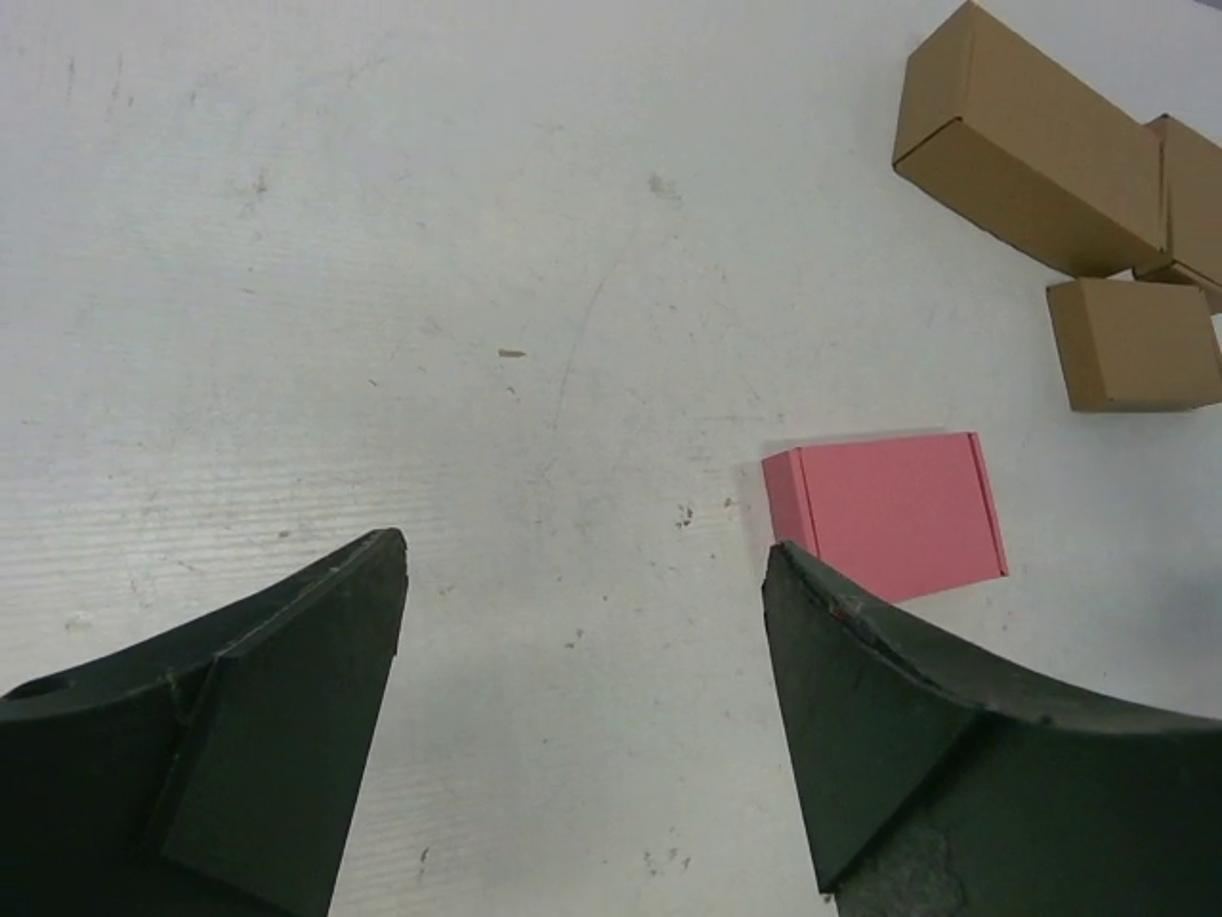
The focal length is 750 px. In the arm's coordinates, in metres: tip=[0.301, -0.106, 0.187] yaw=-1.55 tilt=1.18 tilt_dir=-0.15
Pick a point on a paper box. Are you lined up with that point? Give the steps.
Paper box: at (898, 511)
Where the gripper would land if lowered vertically: (428, 607)
Gap right in the image ≈ 0.226 m
Gap up in the image ≈ 0.055 m
Image right, in the arm's axes = (cos(yaw), sin(yaw)) = (cos(-1.55), sin(-1.55)) = (0.021, -1.000)
Image up, in the arm's axes = (-sin(yaw), cos(yaw)) = (1.000, 0.021)
Move = gap right × image right + gap up × image up = 0.226 × (0.021, -1.000) + 0.055 × (1.000, 0.021) = (0.060, -0.225) m
New position = tip + move = (0.301, -0.106) + (0.060, -0.225) = (0.361, -0.331) m
Distance to move = √(0.060² + (-0.225)²) = 0.233 m
Lined up (within 0.02 m)? 0.233 ≥ 0.02, so no
